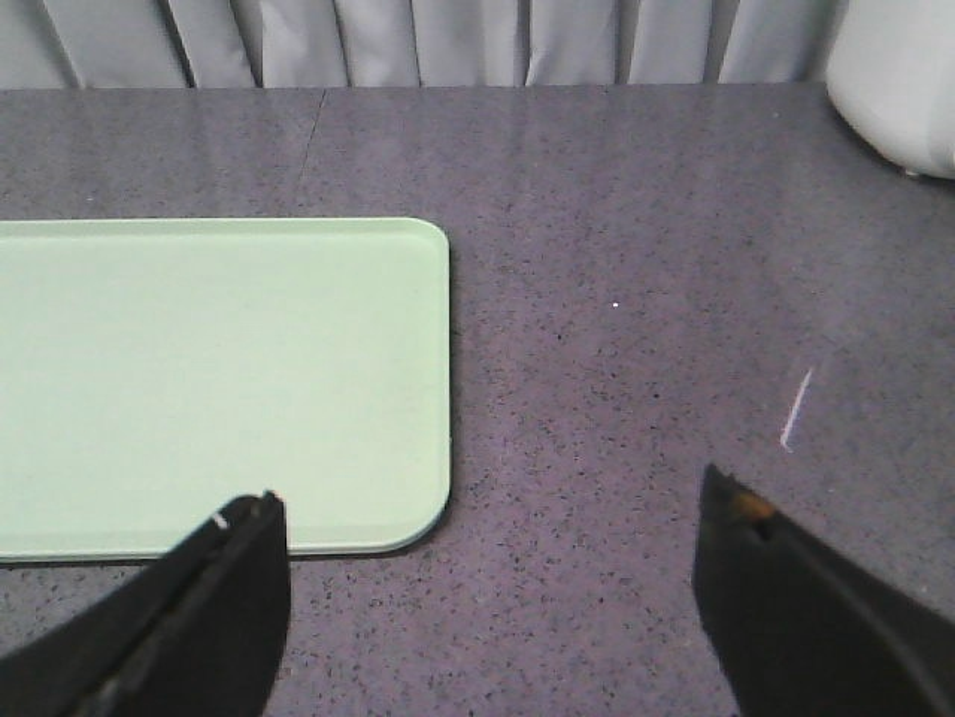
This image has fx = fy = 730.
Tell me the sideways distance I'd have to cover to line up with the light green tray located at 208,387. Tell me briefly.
It's 6.1 inches to the left.
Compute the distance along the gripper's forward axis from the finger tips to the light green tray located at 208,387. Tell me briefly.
Still 11.1 inches.
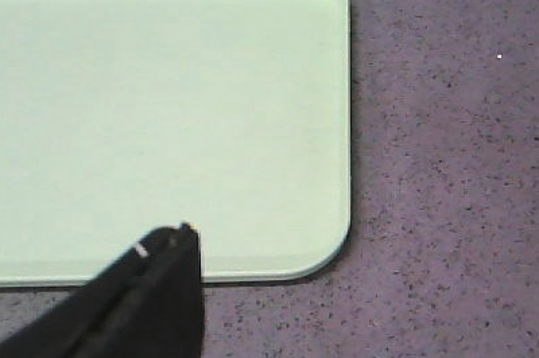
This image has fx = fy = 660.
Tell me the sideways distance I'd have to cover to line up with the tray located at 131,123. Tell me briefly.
It's 6.1 inches to the left.
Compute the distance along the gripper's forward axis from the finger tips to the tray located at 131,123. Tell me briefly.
Still 11.3 inches.
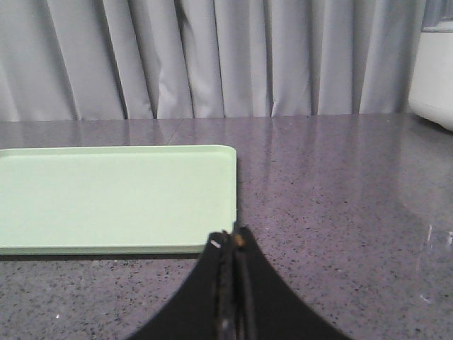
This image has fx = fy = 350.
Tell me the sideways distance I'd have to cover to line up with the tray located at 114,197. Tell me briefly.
It's 5.1 inches to the left.
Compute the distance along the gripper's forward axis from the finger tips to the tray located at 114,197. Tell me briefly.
Still 10.1 inches.
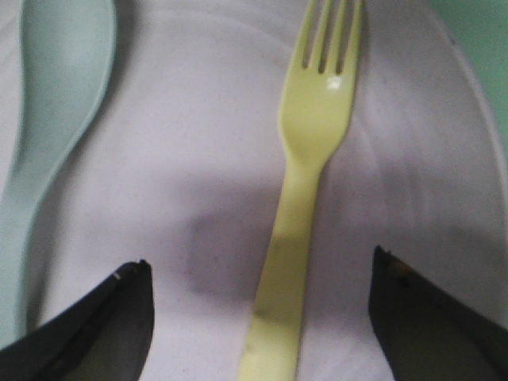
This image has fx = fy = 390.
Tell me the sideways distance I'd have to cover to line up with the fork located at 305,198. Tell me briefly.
It's 0.6 inches to the right.
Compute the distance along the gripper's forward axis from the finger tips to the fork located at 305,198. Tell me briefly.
Still 1.2 inches.
